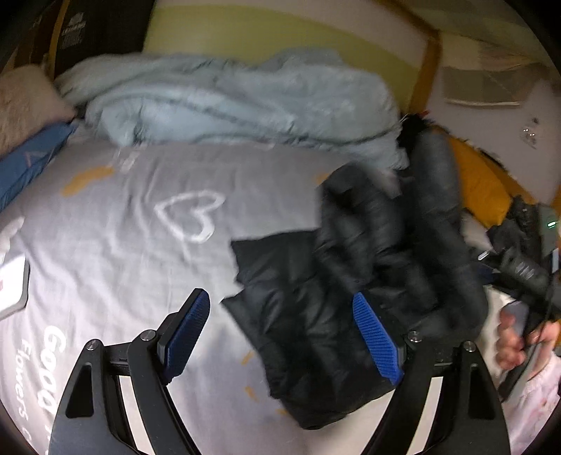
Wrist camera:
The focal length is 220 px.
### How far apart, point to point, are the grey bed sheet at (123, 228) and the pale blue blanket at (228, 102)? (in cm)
42.1 cm

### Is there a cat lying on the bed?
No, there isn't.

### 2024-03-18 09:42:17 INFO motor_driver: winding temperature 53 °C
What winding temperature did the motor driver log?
The motor driver logged a winding temperature of 53 °C.

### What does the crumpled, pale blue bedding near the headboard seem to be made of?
Soft fabric

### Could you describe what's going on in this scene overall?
A shiny black item lies on a bed covered with a pale printed sheet, with part of it lifted up. A black gripper with blue pads reaches in from the bottom, and a person's hand is visible at the right beside more black equipment. Rumpled bedding and a headboard are in the background.

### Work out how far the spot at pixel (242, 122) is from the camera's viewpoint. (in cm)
52.9 cm

